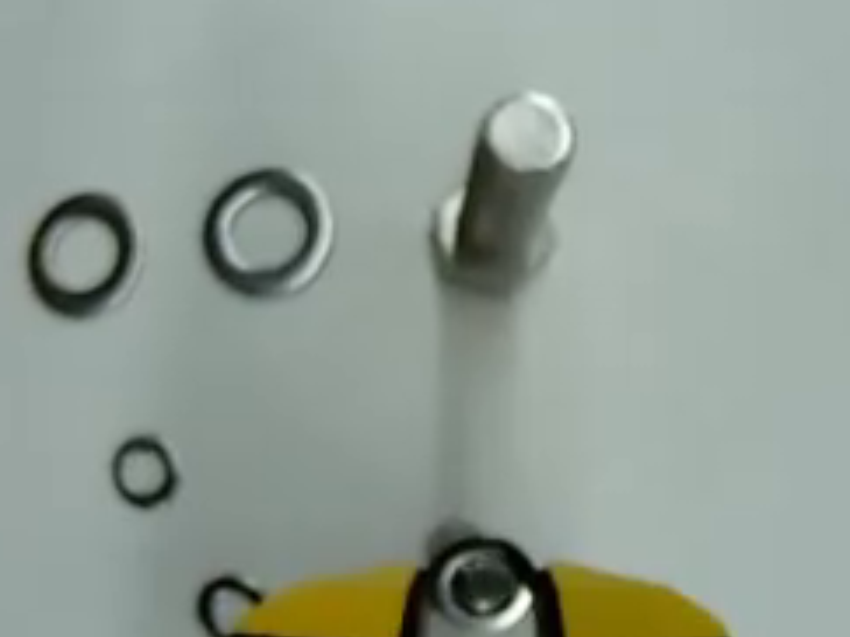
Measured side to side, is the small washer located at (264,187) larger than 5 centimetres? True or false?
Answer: false
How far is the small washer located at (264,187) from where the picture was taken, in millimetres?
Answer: around 200 millimetres
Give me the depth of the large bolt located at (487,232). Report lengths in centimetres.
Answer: around 16.8 centimetres
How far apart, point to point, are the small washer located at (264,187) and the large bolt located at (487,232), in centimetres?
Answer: around 6.9 centimetres
